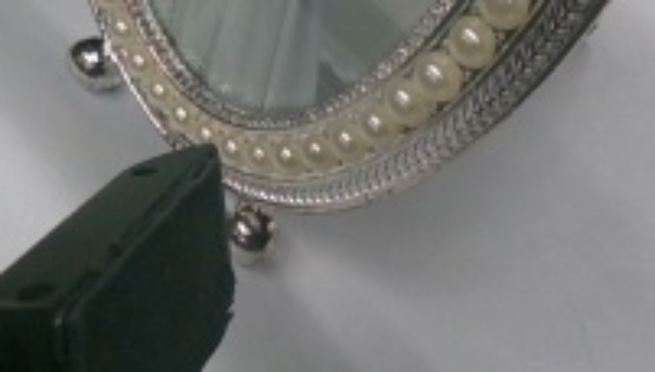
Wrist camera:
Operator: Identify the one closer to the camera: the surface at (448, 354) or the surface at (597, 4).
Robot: The surface at (597, 4)
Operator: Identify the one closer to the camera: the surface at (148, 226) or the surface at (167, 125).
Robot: The surface at (148, 226)
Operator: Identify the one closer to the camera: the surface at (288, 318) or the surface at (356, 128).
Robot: The surface at (356, 128)
